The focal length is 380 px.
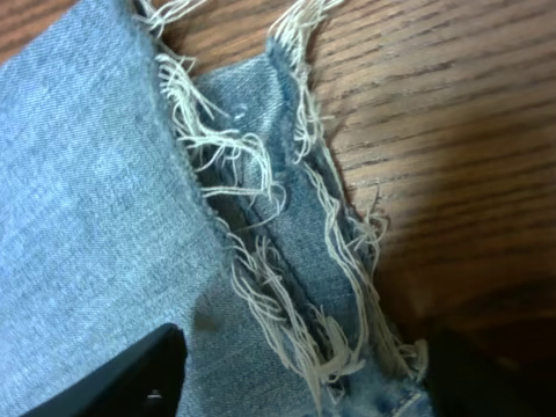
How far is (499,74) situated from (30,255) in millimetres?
151

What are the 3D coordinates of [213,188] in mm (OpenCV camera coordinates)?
(-17, -5, 100)

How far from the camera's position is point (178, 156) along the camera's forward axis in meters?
0.10

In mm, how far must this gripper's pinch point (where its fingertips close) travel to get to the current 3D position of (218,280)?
29

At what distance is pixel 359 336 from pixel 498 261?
0.128 ft

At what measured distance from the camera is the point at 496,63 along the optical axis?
80mm

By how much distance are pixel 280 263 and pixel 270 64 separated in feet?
0.17

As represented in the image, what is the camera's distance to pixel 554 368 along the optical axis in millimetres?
87

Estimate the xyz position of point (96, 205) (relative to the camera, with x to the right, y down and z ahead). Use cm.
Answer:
(-5.5, -0.1, 11.8)

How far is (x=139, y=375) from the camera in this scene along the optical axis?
0.07m

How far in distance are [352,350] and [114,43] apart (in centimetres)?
10.3

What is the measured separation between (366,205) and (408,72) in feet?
0.11

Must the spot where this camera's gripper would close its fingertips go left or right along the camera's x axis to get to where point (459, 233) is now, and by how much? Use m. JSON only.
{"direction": "right", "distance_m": 0.038}

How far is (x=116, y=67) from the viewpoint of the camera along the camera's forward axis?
0.11 m

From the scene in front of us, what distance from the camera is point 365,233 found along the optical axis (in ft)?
0.31

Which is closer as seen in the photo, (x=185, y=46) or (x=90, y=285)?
(x=185, y=46)

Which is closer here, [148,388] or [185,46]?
[148,388]

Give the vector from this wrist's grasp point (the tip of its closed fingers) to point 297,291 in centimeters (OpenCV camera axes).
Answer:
(-0.1, -1.3, 0.5)

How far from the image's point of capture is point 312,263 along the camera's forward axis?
0.10 meters

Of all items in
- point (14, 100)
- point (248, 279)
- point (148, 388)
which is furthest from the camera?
point (14, 100)

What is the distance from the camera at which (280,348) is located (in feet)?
0.32

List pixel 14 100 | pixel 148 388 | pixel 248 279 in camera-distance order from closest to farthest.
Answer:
1. pixel 148 388
2. pixel 248 279
3. pixel 14 100

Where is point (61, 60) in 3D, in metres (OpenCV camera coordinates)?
(-0.061, -0.042, 0.110)

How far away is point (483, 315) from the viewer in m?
0.09

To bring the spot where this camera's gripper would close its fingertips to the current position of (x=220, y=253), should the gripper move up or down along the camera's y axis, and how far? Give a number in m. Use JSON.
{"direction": "up", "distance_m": 0.023}

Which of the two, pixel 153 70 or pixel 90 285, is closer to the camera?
pixel 153 70
